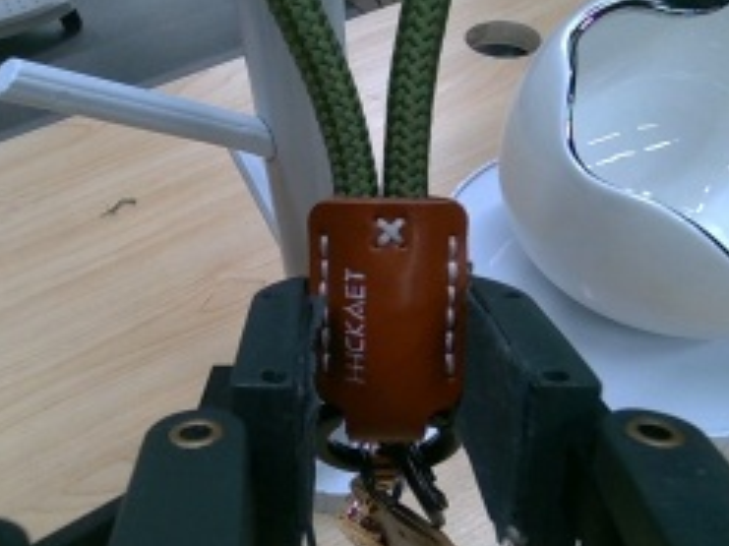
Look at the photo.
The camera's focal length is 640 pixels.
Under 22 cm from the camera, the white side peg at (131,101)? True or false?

true

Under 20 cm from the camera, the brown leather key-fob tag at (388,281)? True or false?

true

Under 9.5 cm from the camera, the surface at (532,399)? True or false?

true

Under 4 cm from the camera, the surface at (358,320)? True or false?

false

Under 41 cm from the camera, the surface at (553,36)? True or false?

true

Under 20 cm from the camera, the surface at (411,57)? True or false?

true

